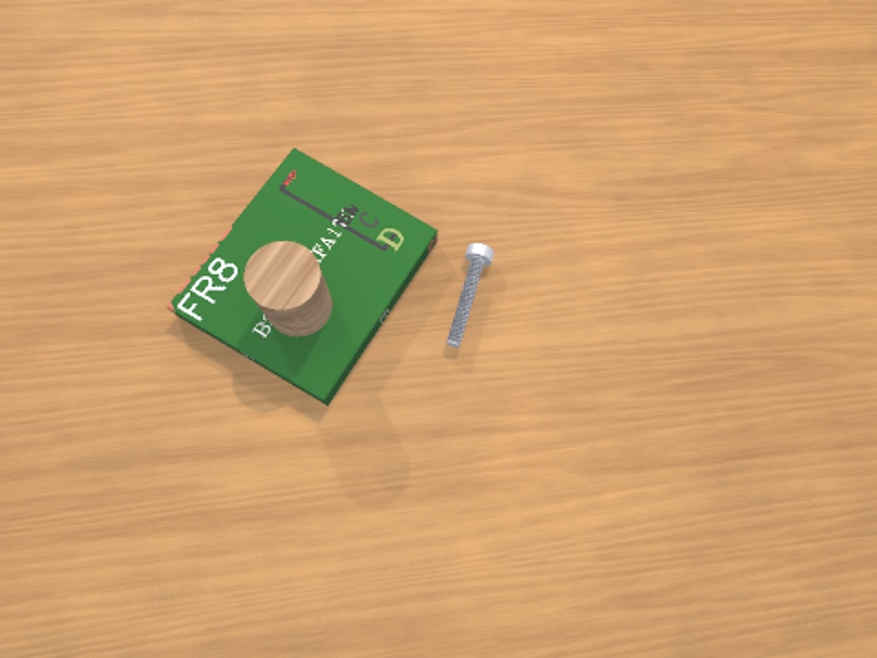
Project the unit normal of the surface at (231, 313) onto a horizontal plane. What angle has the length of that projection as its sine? 0 degrees
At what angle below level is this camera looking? 73 degrees
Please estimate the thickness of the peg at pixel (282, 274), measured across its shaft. 1 in
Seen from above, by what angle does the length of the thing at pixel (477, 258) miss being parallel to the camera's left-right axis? 74 degrees
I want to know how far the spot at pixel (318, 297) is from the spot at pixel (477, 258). 3 in
